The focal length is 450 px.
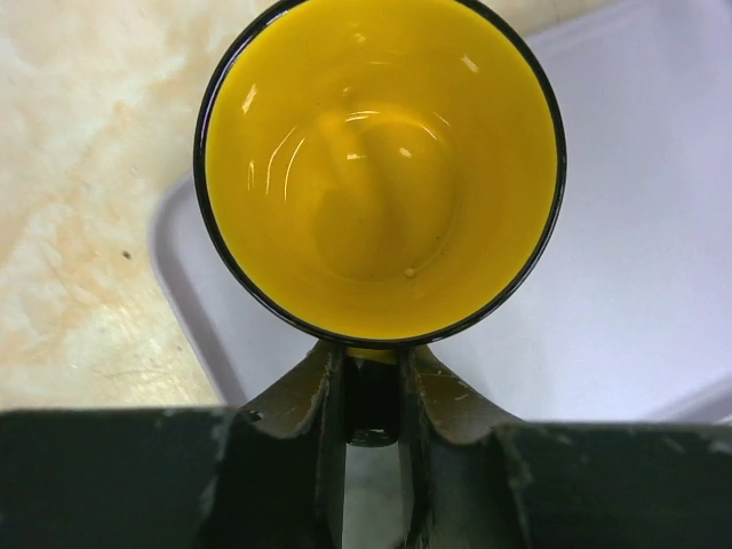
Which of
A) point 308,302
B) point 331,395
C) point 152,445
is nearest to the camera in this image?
point 152,445

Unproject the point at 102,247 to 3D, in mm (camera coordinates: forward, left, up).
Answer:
(194, 118, 12)

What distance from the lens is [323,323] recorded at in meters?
0.108

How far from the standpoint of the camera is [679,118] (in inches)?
8.74

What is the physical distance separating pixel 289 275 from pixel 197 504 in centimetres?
9.6

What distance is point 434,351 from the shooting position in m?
0.221

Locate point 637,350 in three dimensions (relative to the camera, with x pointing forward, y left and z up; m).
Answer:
(0.237, -0.142, -0.040)

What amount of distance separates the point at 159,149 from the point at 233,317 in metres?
0.080

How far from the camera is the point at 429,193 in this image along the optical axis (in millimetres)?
145

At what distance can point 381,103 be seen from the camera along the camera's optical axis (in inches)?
5.39

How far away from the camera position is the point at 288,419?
2.81 inches

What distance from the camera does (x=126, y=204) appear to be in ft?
0.633

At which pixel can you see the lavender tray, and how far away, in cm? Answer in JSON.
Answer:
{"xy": [641, 228], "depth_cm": 22.7}

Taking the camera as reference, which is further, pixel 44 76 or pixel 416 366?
pixel 44 76

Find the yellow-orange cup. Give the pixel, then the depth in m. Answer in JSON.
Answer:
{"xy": [382, 172], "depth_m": 0.145}

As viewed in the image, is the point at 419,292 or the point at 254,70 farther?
the point at 419,292

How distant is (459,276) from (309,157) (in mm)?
60

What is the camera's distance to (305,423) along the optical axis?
68mm

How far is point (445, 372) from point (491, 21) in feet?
0.266
